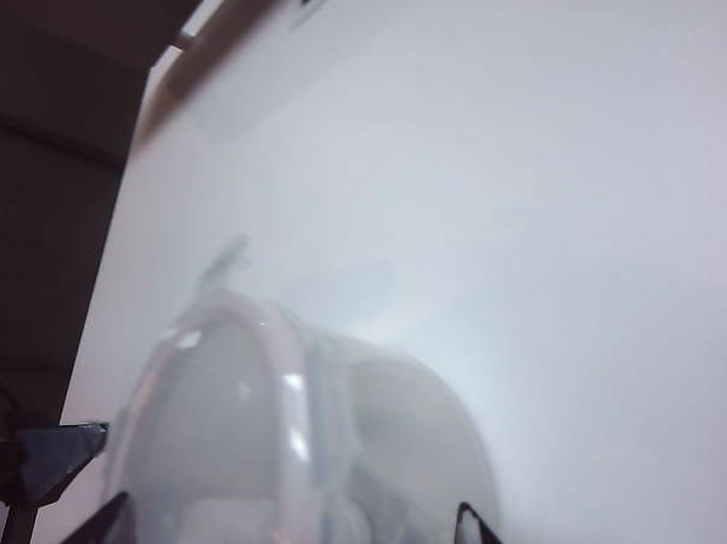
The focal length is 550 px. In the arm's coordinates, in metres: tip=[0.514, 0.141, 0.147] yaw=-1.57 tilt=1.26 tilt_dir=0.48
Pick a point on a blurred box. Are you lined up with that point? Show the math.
Blurred box: pixel (411, 436)
Where the gripper would land, going straight down: (628, 531)
Error right in the picture ≈ -0.081 m
Error up in the picture ≈ 0.036 m
Picture right, in the arm's axes = (cos(yaw), sin(yaw)) = (cos(-1.57), sin(-1.57)) = (0.001, -1.000)
Picture up, in the arm's axes = (-sin(yaw), cos(yaw)) = (1.000, 0.001)
Move = error right × picture right + error up × picture up = -0.081 × (0.001, -1.000) + 0.036 × (1.000, 0.001) = (0.036, 0.081) m
Target = tip + move = (0.514, 0.141) + (0.036, 0.081) = (0.550, 0.222) m
Length of the move = √(0.036² + 0.081²) = 0.089 m
Lined up (within 0.02 m)? 0.089 ≥ 0.02, so no
